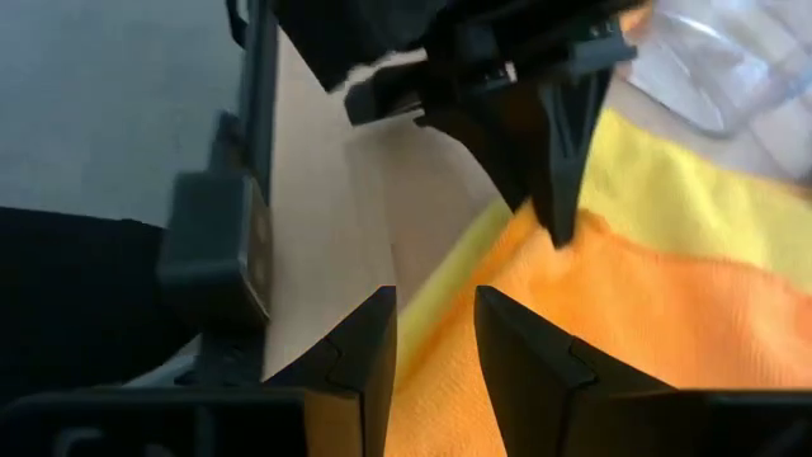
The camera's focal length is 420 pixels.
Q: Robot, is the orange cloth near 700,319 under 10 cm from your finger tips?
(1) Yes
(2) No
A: 2
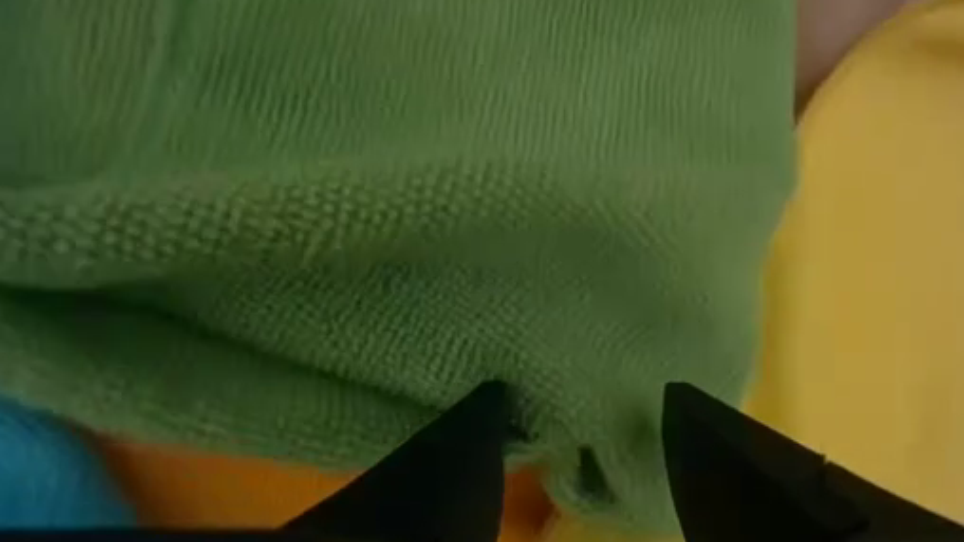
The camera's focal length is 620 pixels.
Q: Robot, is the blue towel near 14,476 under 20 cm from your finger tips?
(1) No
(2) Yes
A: 2
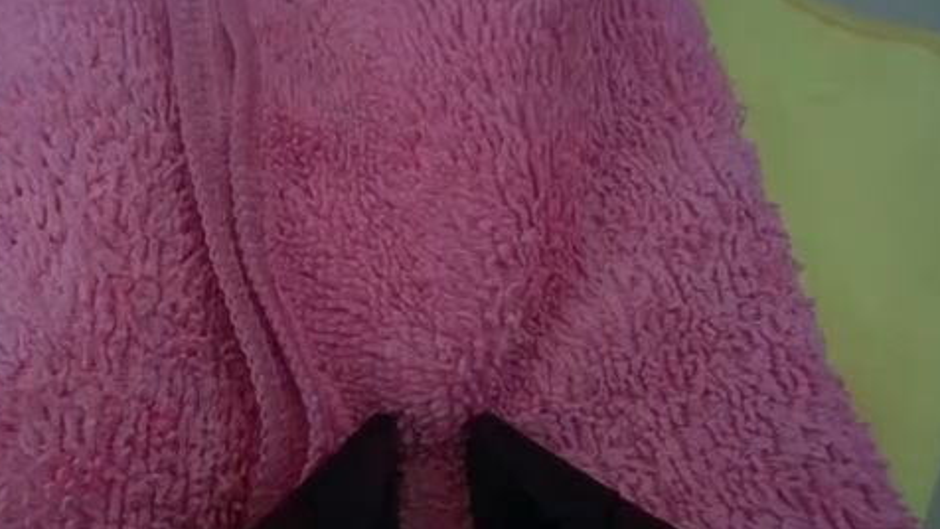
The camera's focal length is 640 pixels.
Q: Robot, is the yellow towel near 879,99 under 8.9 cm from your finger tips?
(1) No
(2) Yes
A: 1
